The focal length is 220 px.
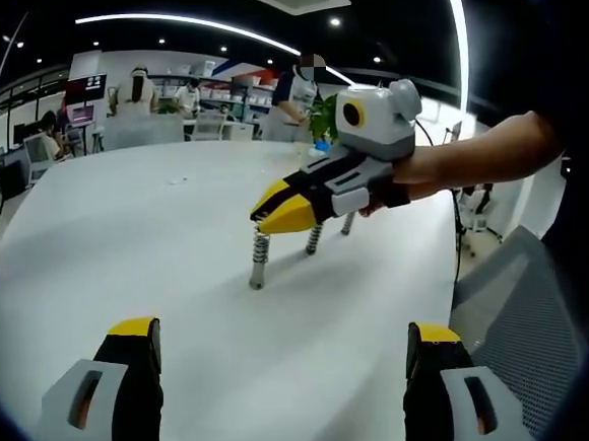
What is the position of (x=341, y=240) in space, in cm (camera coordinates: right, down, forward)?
(8.0, 3.4, 35.6)

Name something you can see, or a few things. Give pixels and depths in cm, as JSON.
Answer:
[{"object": "table", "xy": [202, 206], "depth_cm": 36.9}]

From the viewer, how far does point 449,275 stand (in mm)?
312

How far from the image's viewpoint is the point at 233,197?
43.2 cm

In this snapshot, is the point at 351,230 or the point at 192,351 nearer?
the point at 192,351

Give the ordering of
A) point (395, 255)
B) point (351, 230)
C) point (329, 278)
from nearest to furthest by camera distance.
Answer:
point (329, 278) → point (395, 255) → point (351, 230)

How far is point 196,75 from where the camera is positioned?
3.484 metres

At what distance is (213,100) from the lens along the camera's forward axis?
155.26 inches

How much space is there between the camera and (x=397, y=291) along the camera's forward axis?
0.256m

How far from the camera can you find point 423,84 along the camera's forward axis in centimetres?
368.0

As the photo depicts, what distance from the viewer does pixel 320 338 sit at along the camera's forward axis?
0.179 metres

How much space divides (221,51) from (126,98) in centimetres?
355.3

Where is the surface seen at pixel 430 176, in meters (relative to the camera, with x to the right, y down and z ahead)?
(0.149, -0.048, 0.199)

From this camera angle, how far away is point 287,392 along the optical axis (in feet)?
0.407

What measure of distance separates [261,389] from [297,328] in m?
0.071

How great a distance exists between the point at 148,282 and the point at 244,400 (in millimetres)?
157

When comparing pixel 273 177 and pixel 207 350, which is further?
pixel 273 177

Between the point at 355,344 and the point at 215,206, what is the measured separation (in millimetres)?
324
